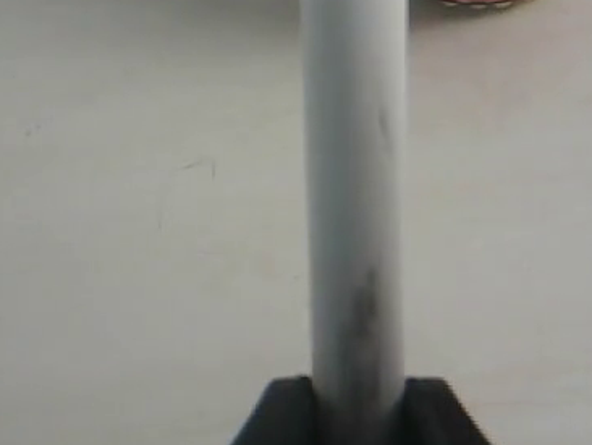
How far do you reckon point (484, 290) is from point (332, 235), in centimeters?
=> 21.5 centimeters or so.
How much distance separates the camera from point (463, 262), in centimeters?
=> I'd estimate 31.2 centimeters.
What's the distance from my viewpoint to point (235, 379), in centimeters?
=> 29.8 centimeters.
